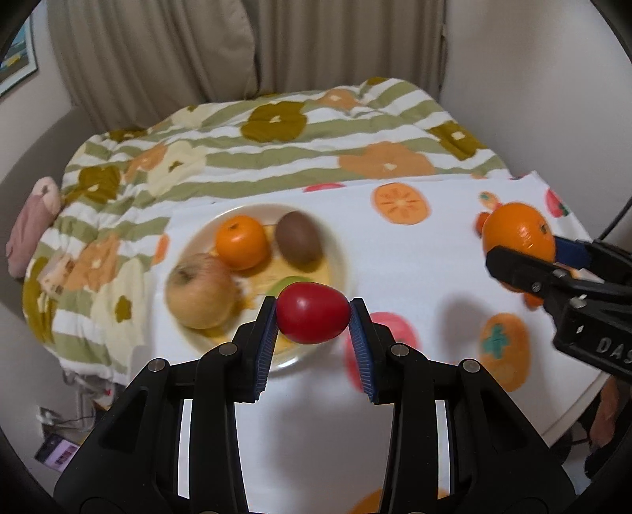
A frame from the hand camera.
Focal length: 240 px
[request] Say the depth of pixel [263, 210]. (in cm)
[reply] Along the camera's viewing axis, pixel [263, 210] is 29 cm out.
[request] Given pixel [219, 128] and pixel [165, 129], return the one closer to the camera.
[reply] Measured from the camera, the closer of pixel [219, 128] and pixel [165, 129] is pixel [219, 128].
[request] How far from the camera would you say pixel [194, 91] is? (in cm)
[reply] The z-distance from the camera to pixel [194, 91] is 96 cm.
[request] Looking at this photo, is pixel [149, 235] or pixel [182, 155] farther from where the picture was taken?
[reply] Comparing how far pixel [149, 235] and pixel [182, 155] are from the camera, the farther is pixel [182, 155].
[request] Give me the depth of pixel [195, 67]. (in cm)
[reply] The range from the camera to pixel [195, 67] is 86 cm.
